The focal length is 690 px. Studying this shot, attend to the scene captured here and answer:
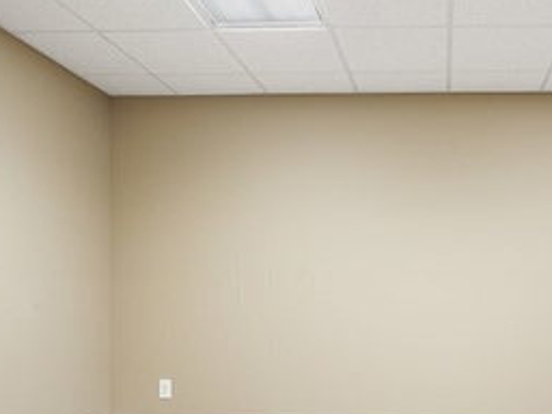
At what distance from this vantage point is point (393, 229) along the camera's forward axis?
5077 mm

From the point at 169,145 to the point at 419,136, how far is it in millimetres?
1884

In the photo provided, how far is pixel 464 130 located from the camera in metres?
5.05

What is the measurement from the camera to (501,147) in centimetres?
497

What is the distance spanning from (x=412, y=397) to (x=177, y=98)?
2859 mm

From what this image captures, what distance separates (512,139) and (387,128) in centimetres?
93

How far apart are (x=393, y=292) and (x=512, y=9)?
225 centimetres

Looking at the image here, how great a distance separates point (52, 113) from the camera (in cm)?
493

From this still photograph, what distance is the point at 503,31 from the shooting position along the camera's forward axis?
3.80 meters

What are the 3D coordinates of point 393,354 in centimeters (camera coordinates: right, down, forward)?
(86, 108, 493)

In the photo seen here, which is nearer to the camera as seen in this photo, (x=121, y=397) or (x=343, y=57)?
(x=343, y=57)

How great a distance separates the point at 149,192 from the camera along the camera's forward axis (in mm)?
5558

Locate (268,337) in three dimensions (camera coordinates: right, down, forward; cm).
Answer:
(-5, 97, 516)

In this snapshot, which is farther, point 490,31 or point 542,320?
point 542,320

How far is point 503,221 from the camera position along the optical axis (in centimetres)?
491

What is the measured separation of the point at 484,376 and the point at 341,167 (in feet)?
6.16

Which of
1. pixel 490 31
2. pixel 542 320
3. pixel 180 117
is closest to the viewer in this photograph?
pixel 490 31

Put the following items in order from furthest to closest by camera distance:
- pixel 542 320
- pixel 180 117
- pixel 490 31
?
1. pixel 180 117
2. pixel 542 320
3. pixel 490 31

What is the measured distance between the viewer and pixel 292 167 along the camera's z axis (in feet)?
17.4

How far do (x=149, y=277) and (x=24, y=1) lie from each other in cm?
219

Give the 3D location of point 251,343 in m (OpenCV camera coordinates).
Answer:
(-0.17, 1.03, 5.19)

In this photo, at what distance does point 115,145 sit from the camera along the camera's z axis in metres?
5.67
